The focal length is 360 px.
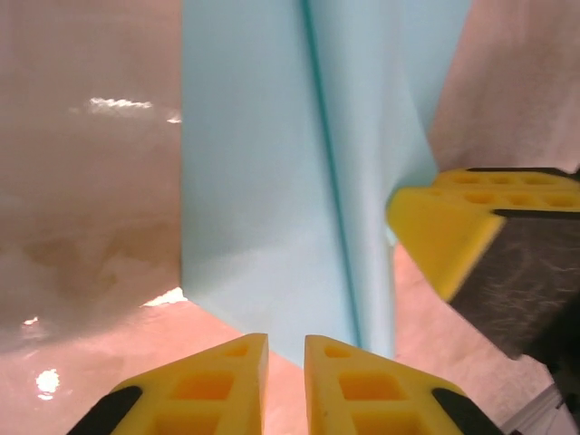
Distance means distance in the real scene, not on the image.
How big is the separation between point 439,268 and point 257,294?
0.058 m

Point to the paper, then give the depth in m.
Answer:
[263,180], 0.106 m

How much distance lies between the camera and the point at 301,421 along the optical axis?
166 mm

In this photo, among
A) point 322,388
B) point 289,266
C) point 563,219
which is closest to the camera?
point 322,388

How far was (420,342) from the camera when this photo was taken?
20.7 centimetres

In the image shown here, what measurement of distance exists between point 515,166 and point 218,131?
0.578 feet

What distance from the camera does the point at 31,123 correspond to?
7.1cm

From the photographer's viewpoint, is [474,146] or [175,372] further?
[474,146]

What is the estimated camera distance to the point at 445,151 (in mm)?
152

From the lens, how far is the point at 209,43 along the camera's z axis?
0.084 m

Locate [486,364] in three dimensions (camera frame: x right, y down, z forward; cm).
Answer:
(17.0, 12.1, 29.7)

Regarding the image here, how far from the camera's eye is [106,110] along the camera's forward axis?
77mm

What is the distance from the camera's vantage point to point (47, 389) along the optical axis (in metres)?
0.092

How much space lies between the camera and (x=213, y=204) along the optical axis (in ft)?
0.327

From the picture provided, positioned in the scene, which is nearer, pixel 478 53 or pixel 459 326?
pixel 478 53

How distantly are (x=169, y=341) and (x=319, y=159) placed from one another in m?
0.073

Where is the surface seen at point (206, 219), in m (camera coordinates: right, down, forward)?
(-0.022, 0.000, 0.100)
